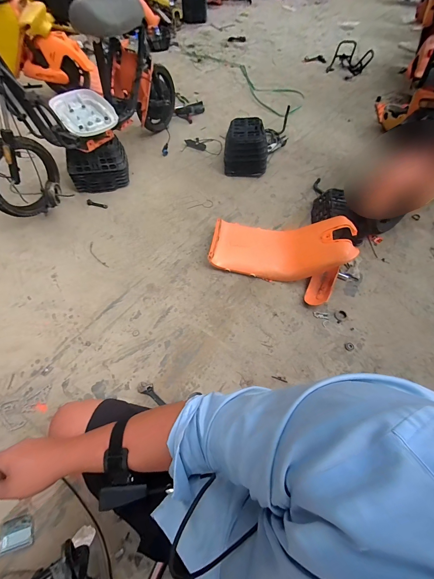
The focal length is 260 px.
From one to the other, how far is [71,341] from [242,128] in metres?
1.448

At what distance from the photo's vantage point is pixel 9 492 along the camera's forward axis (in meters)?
0.380

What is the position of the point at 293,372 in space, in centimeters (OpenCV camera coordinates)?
(30.5, 33.1, 104.2)

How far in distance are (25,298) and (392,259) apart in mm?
1811

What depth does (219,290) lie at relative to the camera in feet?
4.085

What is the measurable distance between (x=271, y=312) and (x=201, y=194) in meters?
0.852

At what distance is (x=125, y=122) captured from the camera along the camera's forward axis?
1517 mm

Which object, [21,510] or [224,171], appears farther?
[224,171]

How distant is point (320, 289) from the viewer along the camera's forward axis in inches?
48.29

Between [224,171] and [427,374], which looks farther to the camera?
[224,171]

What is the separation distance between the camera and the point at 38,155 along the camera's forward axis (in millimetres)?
1263

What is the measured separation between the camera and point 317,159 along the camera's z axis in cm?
165.9

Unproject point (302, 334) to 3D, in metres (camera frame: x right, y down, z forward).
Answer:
(0.373, 0.197, 1.140)

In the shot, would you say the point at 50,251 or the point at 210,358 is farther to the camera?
the point at 50,251

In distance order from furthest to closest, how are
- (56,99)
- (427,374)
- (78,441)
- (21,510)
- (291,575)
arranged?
(56,99) → (427,374) → (21,510) → (78,441) → (291,575)

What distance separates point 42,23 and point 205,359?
2381 mm

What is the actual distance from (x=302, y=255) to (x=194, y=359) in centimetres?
68.4

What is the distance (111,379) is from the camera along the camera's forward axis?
3.346ft

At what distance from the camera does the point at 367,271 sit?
51.08 inches

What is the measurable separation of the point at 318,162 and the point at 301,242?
766 millimetres

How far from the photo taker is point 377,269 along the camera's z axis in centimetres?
131.0

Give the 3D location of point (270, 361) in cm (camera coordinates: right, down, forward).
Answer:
(22.1, 29.3, 107.0)

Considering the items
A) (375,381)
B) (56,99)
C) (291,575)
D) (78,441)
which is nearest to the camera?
(291,575)
